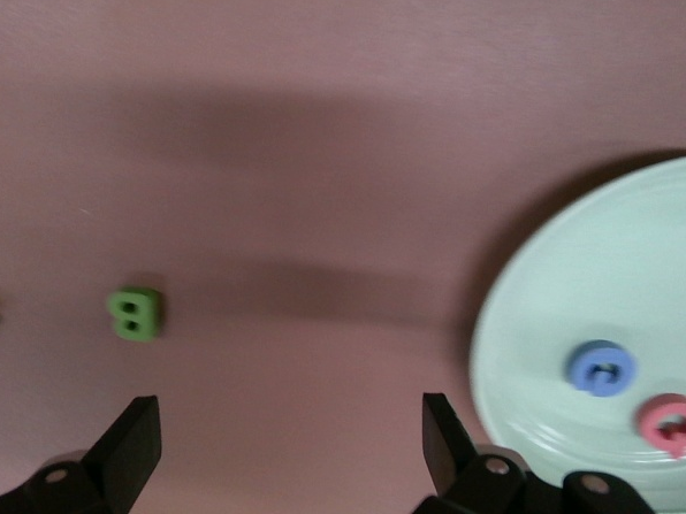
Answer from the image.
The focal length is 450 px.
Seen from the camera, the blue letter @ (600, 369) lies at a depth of 234 mm.
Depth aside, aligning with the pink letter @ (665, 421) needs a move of 203 mm to the right and 51 mm down.
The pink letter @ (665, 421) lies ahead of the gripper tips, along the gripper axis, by 74 mm.
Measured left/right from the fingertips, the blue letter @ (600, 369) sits 160 mm to the right.
